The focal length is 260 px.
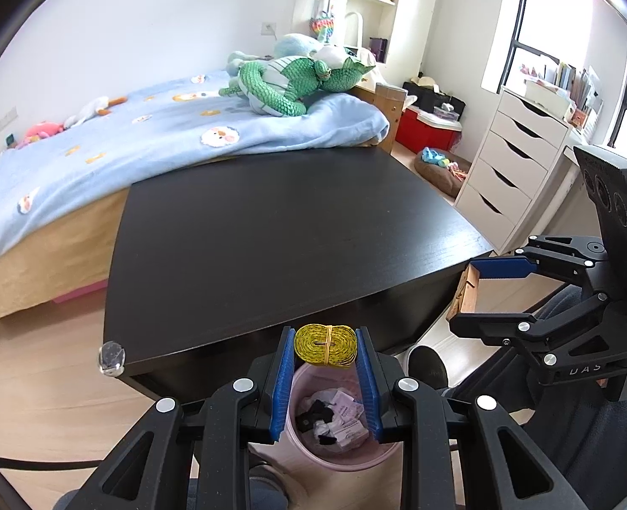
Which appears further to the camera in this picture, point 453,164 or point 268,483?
point 453,164

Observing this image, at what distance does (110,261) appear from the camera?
52.1 cm

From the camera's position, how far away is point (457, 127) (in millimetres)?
1441

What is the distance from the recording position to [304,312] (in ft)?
0.88

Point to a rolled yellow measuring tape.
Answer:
(325,344)

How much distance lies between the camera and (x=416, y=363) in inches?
22.65

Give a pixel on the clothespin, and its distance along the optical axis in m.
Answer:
(466,297), 0.150 m

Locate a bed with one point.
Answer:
[111,130]

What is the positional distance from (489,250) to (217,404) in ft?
1.50

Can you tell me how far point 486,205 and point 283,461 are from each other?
1.22 metres

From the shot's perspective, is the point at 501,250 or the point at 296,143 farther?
the point at 501,250

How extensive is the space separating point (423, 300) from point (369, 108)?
484 millimetres

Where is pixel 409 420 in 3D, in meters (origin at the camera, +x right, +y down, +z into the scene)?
(0.028, 0.049, 0.062)

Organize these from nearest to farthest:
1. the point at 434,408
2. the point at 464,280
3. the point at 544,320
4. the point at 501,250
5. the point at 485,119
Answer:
the point at 434,408, the point at 544,320, the point at 464,280, the point at 501,250, the point at 485,119

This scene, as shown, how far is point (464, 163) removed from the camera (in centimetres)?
143.5

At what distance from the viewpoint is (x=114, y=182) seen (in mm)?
412

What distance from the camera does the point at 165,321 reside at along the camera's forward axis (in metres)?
0.24

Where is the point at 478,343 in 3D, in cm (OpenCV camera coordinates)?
(52.3, 27.2, 66.8)

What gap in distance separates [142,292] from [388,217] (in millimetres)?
369

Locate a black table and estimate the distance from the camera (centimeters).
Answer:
(280, 248), 33.0 centimeters

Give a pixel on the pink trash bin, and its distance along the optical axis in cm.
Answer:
[343,455], 41.2 cm

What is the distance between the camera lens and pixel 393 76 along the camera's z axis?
1.44 m
